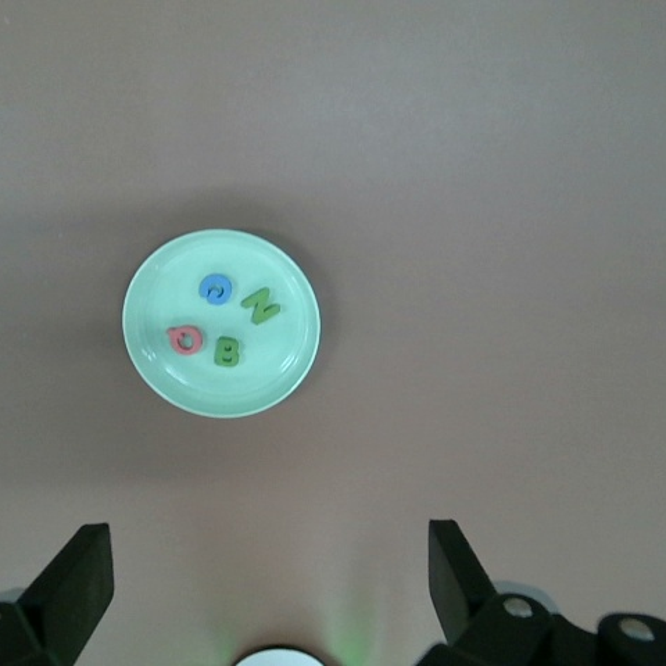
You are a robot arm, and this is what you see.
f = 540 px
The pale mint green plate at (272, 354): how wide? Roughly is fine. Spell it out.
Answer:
twenty centimetres
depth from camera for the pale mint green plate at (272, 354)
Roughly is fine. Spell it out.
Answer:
fifty-seven centimetres
